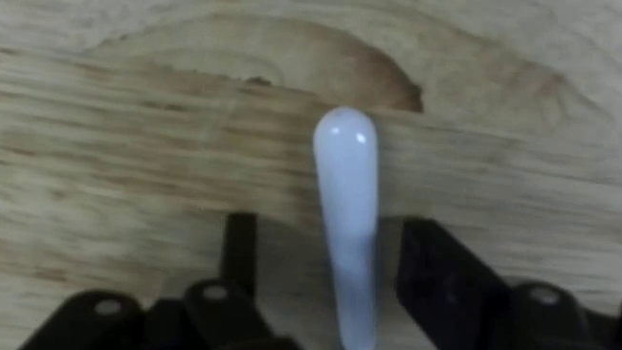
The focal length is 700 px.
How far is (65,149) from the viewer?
0.156 m

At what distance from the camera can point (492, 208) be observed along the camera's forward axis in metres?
0.174

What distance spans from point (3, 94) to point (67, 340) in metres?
0.070

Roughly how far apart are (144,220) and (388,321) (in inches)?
2.60

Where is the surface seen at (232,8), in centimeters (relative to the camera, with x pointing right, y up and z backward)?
(-1.7, 3.6, -15.2)

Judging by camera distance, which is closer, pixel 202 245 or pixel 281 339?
pixel 281 339

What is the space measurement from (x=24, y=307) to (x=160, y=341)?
6.7 centimetres

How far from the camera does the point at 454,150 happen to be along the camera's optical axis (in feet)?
0.552

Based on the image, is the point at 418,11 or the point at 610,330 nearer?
the point at 610,330

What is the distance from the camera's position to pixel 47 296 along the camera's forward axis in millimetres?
166

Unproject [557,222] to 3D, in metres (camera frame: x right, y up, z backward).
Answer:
(0.058, -0.011, -0.177)

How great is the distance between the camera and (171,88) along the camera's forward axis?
0.509ft

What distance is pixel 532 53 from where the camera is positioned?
164mm

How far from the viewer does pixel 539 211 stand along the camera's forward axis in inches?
6.91

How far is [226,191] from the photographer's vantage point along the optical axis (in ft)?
0.538

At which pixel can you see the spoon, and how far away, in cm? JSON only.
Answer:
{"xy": [349, 214], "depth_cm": 16.1}

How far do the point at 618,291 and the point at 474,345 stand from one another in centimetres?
5.8
